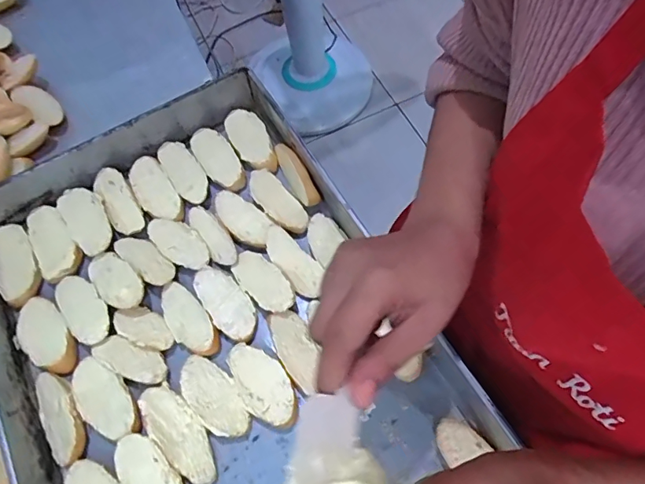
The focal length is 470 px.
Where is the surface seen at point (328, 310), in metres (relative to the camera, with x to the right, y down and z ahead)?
(0.003, 0.041, 0.280)

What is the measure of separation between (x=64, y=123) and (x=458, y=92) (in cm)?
51.2

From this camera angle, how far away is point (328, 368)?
258 millimetres

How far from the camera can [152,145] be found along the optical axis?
0.57 m

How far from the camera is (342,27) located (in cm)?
152.1

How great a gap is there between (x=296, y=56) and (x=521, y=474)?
1.30 m

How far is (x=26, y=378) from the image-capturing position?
0.48 metres

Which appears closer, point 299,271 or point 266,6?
point 299,271

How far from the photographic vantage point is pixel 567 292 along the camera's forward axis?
229 mm

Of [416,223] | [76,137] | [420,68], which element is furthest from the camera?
[420,68]

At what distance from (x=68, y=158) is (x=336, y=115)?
939mm

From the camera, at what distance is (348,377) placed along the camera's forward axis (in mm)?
259

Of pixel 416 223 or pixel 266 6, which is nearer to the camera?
pixel 416 223

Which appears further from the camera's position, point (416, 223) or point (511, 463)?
point (416, 223)

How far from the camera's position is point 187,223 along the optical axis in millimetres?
535

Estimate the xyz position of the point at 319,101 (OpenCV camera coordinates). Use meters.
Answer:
(-0.008, -0.405, 1.365)

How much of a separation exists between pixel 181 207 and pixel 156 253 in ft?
0.20

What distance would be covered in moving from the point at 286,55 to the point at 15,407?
3.992 feet

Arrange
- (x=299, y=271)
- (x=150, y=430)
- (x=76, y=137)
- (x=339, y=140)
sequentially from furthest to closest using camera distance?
(x=339, y=140), (x=76, y=137), (x=299, y=271), (x=150, y=430)

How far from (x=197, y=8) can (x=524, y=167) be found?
1.60 metres

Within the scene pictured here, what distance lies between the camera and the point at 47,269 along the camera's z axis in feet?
1.70

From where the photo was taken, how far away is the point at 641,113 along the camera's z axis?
0.741 feet

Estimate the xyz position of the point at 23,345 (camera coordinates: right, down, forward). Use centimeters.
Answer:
(-30.3, 10.5, 48.0)
